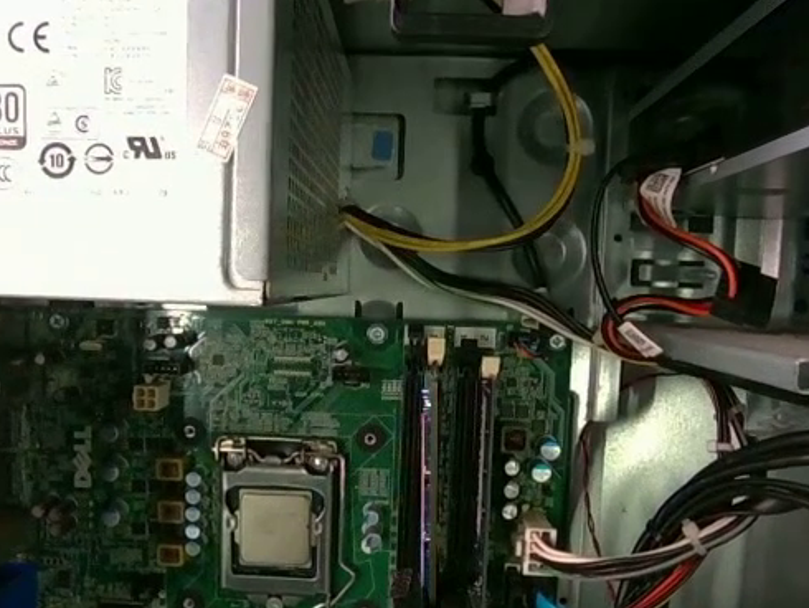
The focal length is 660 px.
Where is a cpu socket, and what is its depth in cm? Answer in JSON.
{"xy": [279, 481], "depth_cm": 26.7}
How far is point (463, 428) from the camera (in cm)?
26.1
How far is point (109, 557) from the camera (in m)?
0.278
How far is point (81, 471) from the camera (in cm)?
27.6
